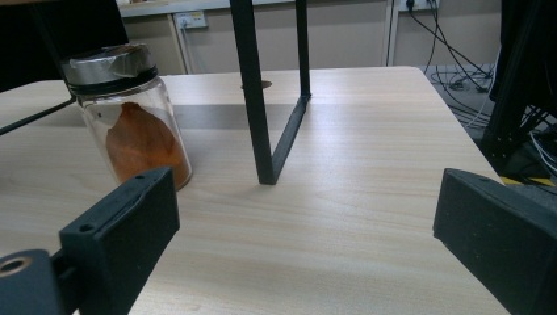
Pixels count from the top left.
The depth of pixel column 99, row 74 is 14 cm.
Ranking pixel column 133, row 30 and pixel column 92, row 116 by depth, the farther comes out as pixel column 133, row 30.
The estimated depth of pixel column 264, row 20 from the camera is 144 cm.
Subtracting the depth of pixel column 480, row 299 from that of pixel column 175, row 139 gives 6 cm.
